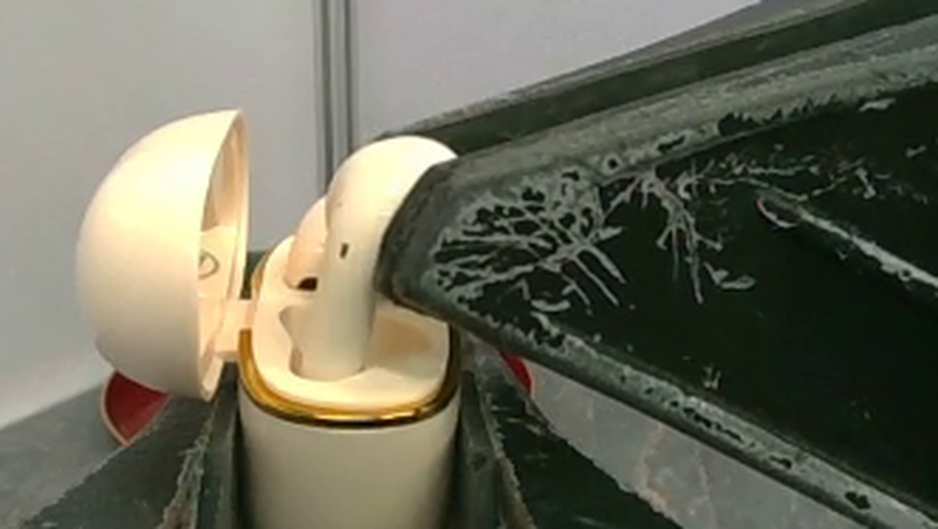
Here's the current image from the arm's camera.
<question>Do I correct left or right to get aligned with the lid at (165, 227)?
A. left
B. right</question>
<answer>A</answer>
